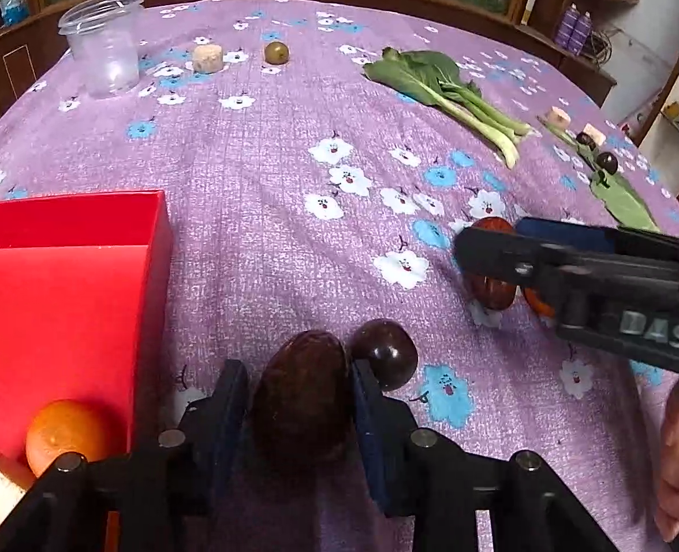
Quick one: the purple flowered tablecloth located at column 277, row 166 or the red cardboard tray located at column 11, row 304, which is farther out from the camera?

The purple flowered tablecloth

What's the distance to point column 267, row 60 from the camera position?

29.2 centimeters

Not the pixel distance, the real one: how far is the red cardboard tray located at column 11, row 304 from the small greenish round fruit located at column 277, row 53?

29.9 centimeters

